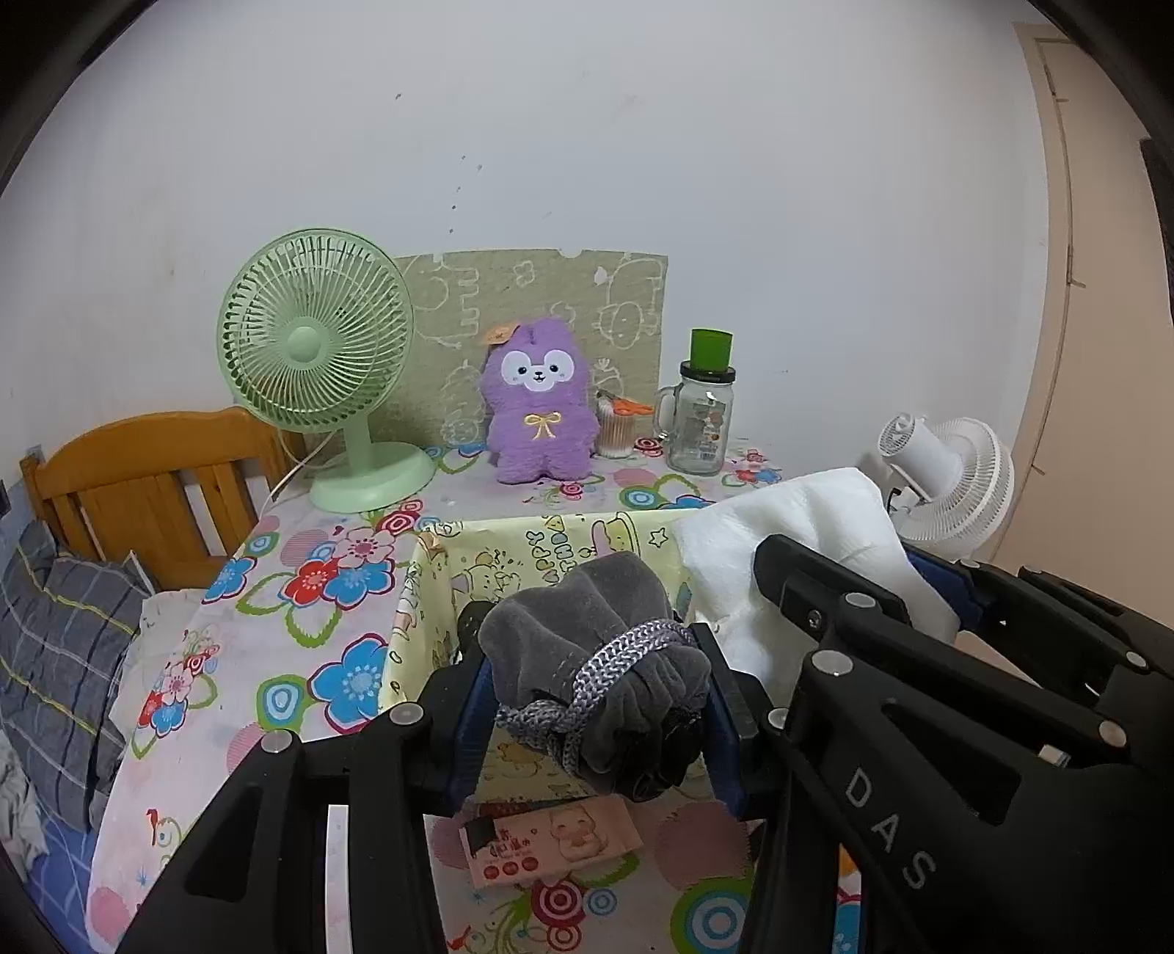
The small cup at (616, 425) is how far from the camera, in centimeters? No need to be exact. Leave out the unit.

60

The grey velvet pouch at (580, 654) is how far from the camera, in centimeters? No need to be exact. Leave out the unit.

9

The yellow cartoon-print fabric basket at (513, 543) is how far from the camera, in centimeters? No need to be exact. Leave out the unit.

30

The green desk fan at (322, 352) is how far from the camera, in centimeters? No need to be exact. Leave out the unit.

35

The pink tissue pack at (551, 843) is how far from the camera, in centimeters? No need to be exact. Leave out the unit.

19

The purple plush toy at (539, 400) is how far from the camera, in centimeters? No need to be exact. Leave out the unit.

53

